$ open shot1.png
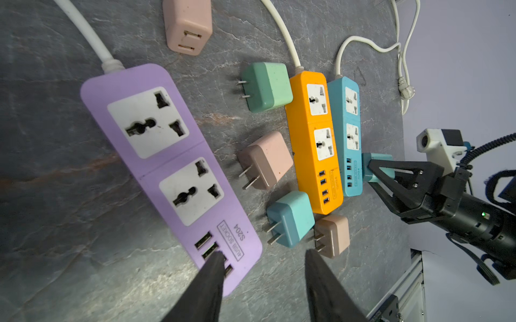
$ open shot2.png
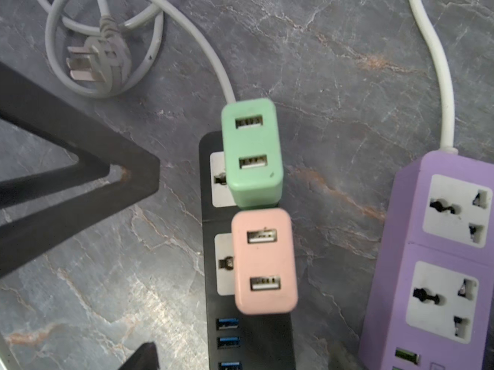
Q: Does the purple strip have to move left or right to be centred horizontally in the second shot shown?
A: Left.
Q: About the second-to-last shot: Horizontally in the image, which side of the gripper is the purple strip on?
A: Left.
